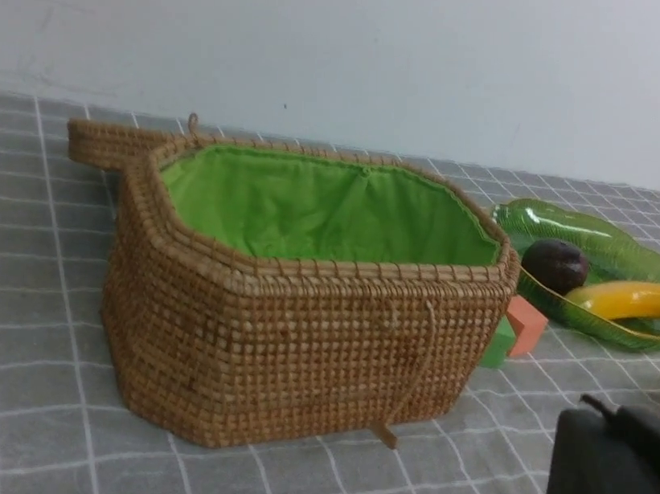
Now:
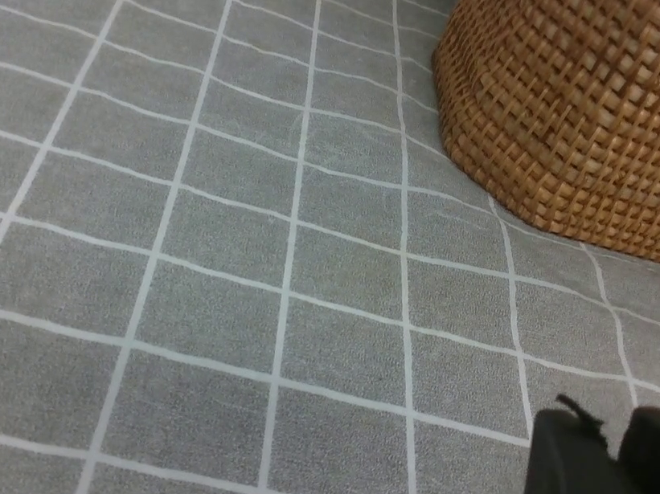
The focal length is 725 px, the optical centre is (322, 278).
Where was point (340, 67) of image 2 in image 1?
[18, 357]
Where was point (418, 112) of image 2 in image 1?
[96, 373]
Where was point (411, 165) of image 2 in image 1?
[94, 436]
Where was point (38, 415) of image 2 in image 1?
out of view
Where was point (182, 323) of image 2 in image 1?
out of view
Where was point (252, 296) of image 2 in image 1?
out of view
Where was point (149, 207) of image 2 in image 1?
out of view
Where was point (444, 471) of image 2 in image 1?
out of view
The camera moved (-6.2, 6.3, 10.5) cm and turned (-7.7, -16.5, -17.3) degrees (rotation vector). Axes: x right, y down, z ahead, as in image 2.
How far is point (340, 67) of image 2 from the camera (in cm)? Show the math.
Same point in image 1: (18, 357)
Lens distortion: small
With the camera's turn undone = (18, 357) rotated by (7.7, 16.5, 17.3) degrees = (245, 201)
Disparity in y = 201 - 67 = 134 px
Pixels from centre = 201 - 278 = -77 px
Depth = (focal length * move down - pixels from centre * move ahead) / disparity = (725 * 6.3 - (-77) * 10.5) / 134 = (4567.5 - (-808.5)) / 134 = 5376 / 134 = 40.1 cm
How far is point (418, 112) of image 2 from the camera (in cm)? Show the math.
Same point in image 1: (96, 373)
Lens distortion: small
With the camera's turn undone = (96, 373) rotated by (7.7, 16.5, 17.3) degrees = (307, 236)
Disparity in y = 236 - 112 = 124 px
Pixels from centre = 236 - 278 = -42 px
Depth = (focal length * move down - pixels from centre * move ahead) / disparity = (725 * 6.3 - (-42) * 10.5) / 124 = (4567.5 - (-441)) / 124 = 5008.5 / 124 = 40.4 cm
